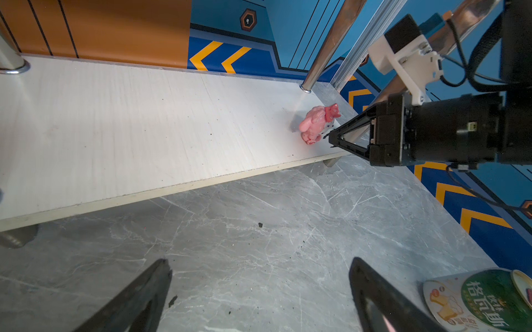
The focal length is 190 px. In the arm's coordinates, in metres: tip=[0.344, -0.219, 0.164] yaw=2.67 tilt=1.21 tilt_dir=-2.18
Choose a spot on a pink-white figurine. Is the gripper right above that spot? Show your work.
Pink-white figurine: pixel (320, 115)
Going straight down, the gripper lands at: (206, 306)
Error right in the image: about 0.109 m
Error up in the image: about 0.208 m
Image right, in the arm's axes = (cos(yaw), sin(yaw)) = (cos(2.67), sin(2.67)) = (-0.891, 0.454)
Image up, in the arm's axes = (-sin(yaw), cos(yaw)) = (-0.454, -0.891)
Move = error right * image right + error up * image up = 0.109 * (-0.891, 0.454) + 0.208 * (-0.454, -0.891) = (-0.192, -0.136) m
New position = tip + move = (0.344, -0.219) + (-0.192, -0.136) = (0.152, -0.355) m
Length of the move = sqrt((-0.192)^2 + (-0.136)^2) = 0.235 m
Lined up (within 0.02 m)? 0.235 >= 0.02, so no
